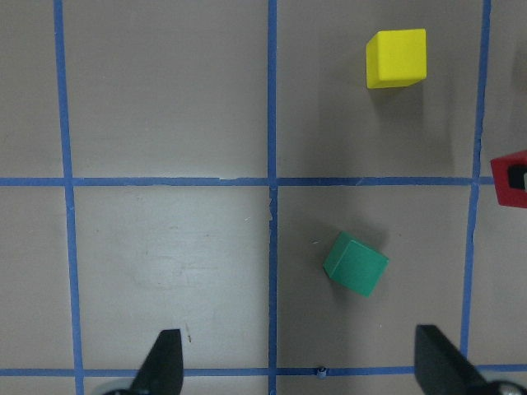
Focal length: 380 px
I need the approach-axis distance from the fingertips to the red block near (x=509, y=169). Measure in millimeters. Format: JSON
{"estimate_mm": 207}

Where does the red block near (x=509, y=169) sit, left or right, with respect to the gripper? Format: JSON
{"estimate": "right"}

